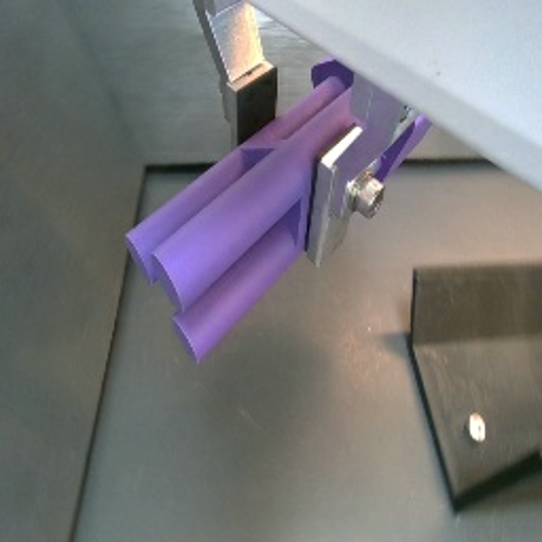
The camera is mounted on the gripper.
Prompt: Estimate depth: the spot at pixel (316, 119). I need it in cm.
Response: The spot at pixel (316, 119) sits about 12.1 cm away.

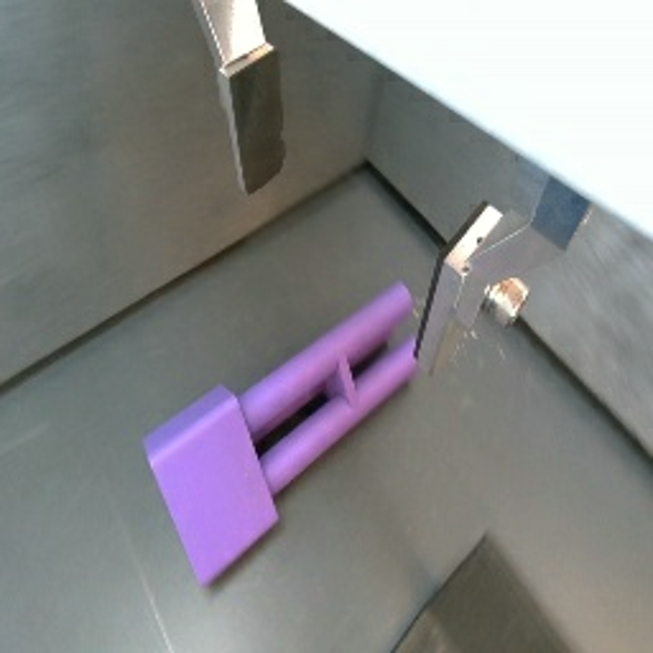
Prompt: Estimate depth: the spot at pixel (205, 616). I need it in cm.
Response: The spot at pixel (205, 616) sits about 18.6 cm away.

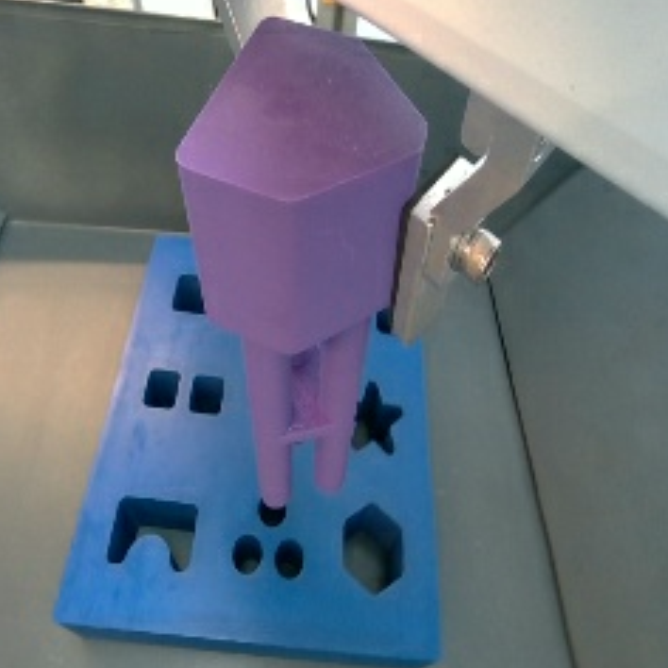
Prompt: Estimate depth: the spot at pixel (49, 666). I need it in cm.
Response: The spot at pixel (49, 666) sits about 27.8 cm away.

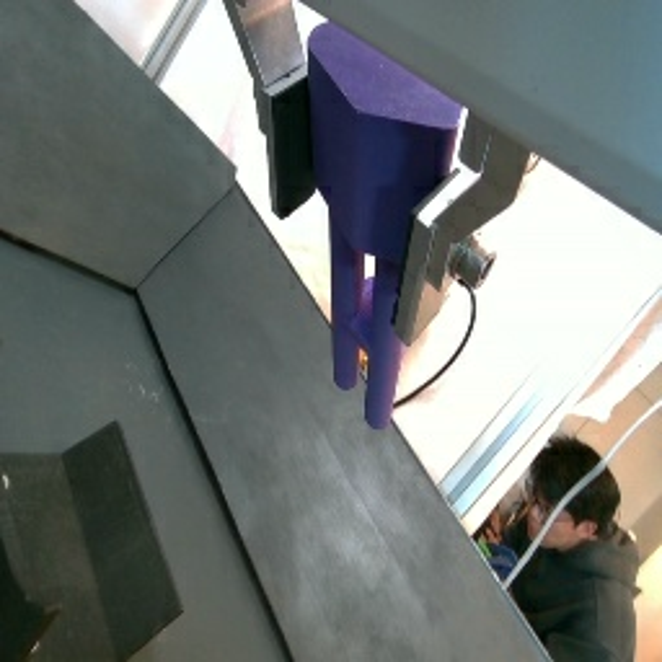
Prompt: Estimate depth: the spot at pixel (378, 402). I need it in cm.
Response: The spot at pixel (378, 402) sits about 20.6 cm away.

